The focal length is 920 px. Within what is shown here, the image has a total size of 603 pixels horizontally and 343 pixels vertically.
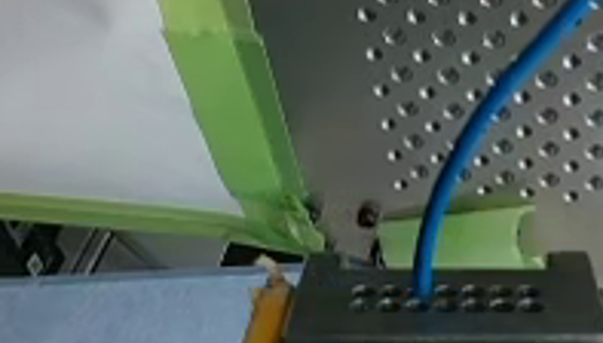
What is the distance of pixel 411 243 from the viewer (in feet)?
1.493

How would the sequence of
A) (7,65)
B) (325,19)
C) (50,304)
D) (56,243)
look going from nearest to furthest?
(325,19)
(7,65)
(50,304)
(56,243)

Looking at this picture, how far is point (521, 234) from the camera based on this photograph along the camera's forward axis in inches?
17.14

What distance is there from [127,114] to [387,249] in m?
0.142

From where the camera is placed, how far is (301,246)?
0.491m

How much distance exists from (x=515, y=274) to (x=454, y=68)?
261 mm

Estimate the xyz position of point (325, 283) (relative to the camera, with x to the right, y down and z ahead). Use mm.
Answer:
(3, 15, 125)

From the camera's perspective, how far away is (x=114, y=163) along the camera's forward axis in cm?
49.0

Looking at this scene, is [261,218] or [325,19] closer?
[325,19]

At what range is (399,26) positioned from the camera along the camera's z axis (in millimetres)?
362

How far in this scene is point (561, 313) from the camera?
11.4cm

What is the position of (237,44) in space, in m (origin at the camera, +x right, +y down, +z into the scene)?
(-0.026, -0.053, 0.395)

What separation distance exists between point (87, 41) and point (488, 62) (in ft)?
0.586

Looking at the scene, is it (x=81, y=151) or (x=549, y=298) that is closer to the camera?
(x=549, y=298)

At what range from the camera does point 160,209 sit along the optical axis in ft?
1.685

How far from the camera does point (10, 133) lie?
497 millimetres

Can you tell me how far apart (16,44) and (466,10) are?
0.694ft
